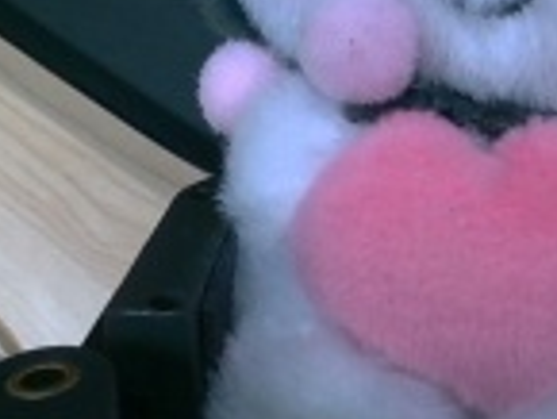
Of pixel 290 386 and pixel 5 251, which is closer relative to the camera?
pixel 290 386

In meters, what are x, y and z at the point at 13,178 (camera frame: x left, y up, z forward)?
(0.085, 0.010, 0.284)

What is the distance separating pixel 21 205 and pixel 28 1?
0.069m

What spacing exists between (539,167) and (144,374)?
0.040 meters

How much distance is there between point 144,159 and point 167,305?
202 mm

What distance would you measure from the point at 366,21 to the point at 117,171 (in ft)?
0.685

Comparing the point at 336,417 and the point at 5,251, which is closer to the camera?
the point at 336,417

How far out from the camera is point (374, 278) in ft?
0.246

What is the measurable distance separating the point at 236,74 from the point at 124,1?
0.664ft

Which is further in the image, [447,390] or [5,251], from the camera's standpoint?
[5,251]

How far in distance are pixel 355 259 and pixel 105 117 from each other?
0.217 meters

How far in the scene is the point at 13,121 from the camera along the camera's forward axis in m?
0.286

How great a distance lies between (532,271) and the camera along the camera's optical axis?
0.072 metres

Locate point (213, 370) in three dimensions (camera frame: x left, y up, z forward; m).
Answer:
(0.006, -0.015, 0.081)

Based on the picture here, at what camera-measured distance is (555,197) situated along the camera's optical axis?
0.239ft

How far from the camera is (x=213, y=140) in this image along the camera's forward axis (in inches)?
10.61

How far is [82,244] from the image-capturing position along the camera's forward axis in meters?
0.276

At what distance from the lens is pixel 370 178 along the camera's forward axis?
77mm

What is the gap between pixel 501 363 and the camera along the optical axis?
0.073m

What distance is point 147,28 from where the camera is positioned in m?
0.280

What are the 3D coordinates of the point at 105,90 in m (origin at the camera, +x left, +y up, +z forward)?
(0.055, 0.039, 0.278)
